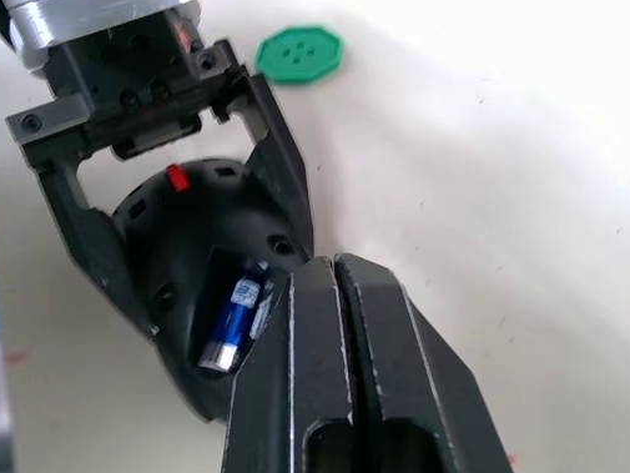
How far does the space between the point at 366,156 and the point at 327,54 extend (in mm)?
76

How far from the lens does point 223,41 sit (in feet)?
0.585

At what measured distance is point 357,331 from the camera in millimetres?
69

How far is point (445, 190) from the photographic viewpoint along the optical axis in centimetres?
20.1

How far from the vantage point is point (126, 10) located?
5.58 inches

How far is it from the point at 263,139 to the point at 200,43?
42mm

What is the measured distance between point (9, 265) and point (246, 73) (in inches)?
5.06

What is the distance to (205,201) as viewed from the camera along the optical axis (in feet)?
0.569

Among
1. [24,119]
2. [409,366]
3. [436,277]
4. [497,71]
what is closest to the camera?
[409,366]

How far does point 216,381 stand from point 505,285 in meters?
0.104

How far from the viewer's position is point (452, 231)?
0.621ft

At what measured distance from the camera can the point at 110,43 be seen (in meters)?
0.153

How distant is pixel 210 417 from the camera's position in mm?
153

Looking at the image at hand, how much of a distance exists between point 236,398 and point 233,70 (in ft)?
0.473

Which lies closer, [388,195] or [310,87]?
[388,195]

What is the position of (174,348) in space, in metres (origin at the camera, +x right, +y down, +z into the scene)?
(-0.045, 0.036, 0.153)

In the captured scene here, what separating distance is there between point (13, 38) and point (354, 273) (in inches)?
5.59

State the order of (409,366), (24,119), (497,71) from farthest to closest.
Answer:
(497,71) > (24,119) > (409,366)

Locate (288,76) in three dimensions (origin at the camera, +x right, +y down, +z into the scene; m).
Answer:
(-0.014, -0.083, 0.254)

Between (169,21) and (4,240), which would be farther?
(4,240)

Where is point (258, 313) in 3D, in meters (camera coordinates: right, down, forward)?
(-0.018, 0.025, 0.156)

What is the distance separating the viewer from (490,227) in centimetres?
18.9

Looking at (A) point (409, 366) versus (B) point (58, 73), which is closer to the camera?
(A) point (409, 366)
